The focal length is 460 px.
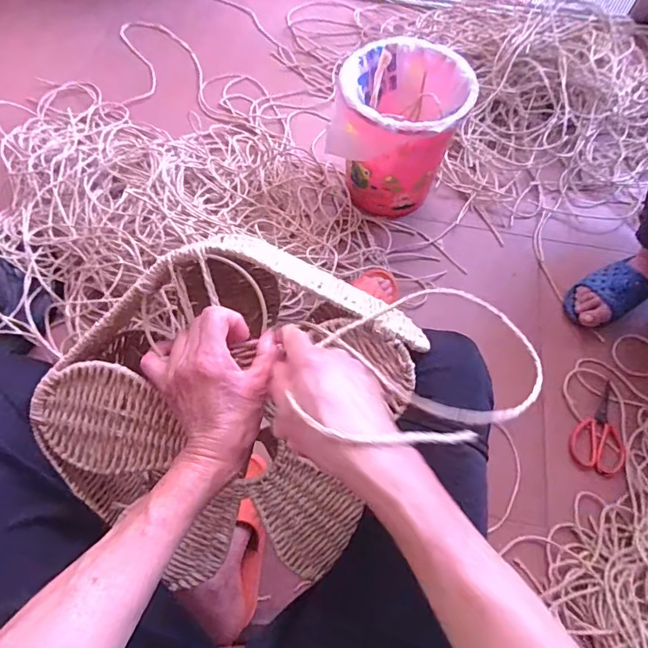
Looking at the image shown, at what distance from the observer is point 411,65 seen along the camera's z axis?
34.68 inches

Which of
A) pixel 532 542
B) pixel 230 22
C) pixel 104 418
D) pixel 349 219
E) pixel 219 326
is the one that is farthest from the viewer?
pixel 230 22

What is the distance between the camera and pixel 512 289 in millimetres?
935

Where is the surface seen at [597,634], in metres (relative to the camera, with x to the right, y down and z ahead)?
(0.391, 0.443, 0.660)

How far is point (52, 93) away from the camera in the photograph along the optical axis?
44.01 inches

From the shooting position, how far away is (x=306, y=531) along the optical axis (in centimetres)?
45.4

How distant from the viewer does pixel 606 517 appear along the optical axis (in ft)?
2.442

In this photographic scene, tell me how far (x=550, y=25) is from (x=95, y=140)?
1041mm

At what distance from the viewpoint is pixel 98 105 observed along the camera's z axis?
1.108m

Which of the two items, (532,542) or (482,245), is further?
(482,245)

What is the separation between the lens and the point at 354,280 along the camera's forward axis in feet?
2.921

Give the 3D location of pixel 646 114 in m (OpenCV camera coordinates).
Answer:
(0.744, -0.483, 1.066)

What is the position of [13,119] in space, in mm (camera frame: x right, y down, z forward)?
(-692, -456, 1029)

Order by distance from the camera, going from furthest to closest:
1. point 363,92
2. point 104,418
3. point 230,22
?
point 230,22 → point 363,92 → point 104,418

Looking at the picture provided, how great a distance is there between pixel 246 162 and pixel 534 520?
2.974 ft

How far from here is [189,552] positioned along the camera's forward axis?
1.499 ft

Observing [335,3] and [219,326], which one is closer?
[219,326]

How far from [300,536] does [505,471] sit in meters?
0.475

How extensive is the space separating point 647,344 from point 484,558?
0.814m

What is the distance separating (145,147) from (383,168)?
0.502 meters

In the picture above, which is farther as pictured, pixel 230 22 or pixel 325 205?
pixel 230 22

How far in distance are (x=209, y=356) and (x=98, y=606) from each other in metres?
0.174

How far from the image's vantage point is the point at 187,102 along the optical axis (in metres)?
1.130
